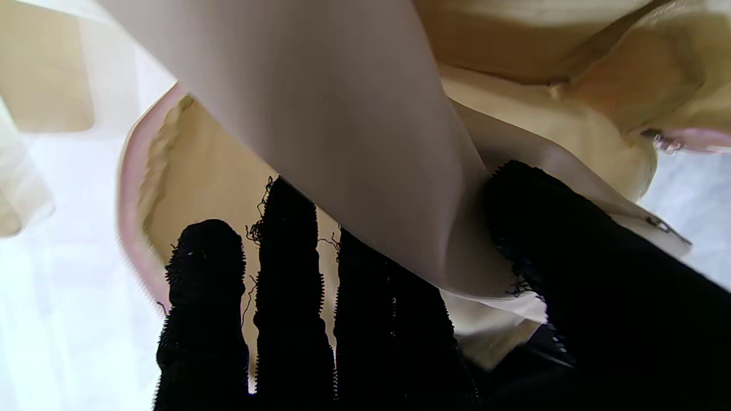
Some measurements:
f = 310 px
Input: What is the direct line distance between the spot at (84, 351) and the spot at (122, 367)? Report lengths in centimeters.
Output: about 5.6 centimeters
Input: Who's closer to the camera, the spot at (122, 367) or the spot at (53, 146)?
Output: the spot at (53, 146)
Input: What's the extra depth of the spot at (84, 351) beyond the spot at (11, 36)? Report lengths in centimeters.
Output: about 8.1 centimeters
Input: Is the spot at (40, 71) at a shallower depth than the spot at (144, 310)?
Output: yes
